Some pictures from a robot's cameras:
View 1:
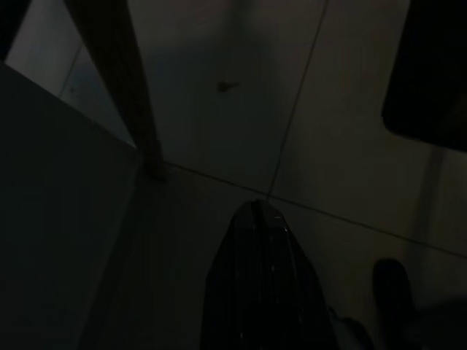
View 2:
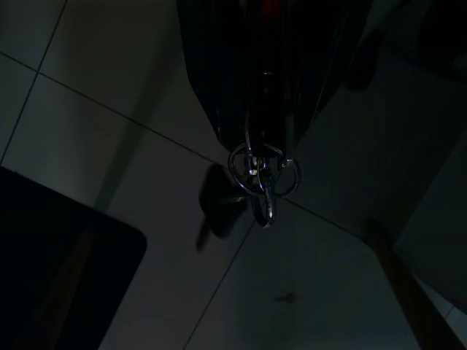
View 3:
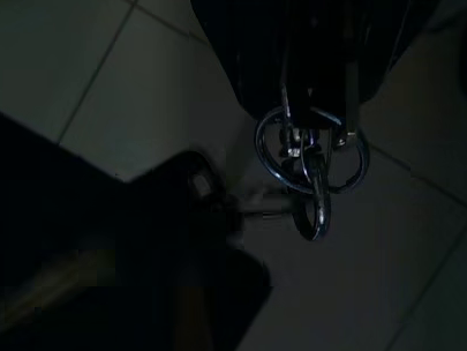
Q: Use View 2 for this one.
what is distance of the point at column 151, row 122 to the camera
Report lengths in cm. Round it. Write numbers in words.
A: Sixty-eight centimetres
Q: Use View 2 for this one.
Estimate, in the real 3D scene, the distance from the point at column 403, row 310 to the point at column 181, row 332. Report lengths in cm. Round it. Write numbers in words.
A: Fifty-nine centimetres
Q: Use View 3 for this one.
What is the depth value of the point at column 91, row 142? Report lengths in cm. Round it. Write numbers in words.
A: Seventy centimetres
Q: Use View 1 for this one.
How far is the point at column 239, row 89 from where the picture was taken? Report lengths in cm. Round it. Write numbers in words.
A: Seventy-six centimetres
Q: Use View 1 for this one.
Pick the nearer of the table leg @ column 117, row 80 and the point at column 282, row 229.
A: The point at column 282, row 229
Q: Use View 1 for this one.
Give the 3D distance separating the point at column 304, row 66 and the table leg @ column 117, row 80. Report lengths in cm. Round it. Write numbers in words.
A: Fifty-six centimetres
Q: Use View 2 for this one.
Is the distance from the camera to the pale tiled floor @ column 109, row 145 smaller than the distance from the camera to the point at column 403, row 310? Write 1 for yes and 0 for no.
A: 0
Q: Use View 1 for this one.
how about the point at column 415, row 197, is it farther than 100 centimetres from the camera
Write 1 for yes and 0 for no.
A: 0
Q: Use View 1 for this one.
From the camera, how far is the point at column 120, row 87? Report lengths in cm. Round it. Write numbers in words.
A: Thirty-four centimetres
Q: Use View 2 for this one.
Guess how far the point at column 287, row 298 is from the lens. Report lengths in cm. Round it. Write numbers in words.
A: Eighty centimetres
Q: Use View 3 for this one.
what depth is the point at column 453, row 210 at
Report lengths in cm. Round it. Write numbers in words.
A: Sixty-nine centimetres
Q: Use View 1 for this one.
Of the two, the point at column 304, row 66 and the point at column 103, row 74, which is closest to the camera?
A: The point at column 103, row 74
